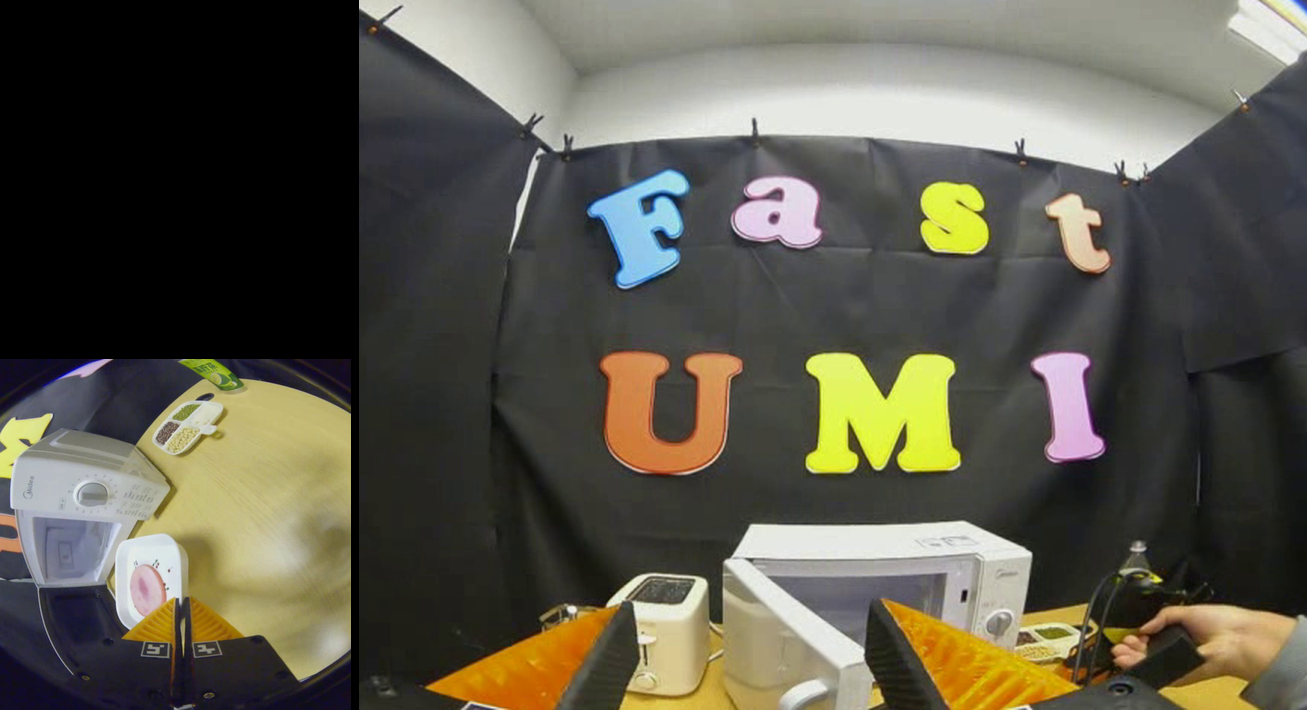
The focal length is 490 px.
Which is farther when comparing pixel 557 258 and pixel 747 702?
pixel 557 258

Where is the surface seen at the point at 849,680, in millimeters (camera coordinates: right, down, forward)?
(17, 222, 230)

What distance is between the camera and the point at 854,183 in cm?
119.7

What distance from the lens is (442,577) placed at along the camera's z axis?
1.936 ft

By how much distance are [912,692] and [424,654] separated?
101.1 cm

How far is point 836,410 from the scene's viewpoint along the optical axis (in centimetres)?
100.4

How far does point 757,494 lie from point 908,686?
0.874 meters

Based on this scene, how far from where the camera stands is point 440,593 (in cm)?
57.1

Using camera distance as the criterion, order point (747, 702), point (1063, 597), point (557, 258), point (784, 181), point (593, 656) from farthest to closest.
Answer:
point (784, 181) > point (557, 258) > point (1063, 597) > point (747, 702) > point (593, 656)

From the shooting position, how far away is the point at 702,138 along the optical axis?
1.186 metres

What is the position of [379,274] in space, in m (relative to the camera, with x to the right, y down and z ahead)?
(-0.824, -0.204, 0.587)

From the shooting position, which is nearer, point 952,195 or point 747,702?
point 747,702

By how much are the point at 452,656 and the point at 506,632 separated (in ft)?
0.509

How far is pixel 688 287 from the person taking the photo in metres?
1.052

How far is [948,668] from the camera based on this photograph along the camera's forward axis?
0.314 ft

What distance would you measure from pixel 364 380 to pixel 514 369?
0.362m

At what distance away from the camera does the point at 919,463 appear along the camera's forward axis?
0.975 m

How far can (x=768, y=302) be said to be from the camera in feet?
3.523

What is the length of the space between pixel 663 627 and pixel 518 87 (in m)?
2.159

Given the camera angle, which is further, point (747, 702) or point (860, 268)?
point (860, 268)

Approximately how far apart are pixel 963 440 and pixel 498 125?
4.742 ft

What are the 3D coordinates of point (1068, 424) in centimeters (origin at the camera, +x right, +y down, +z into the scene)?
(54.2, 16.4, 99.8)

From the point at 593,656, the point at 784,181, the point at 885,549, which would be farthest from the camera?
the point at 784,181
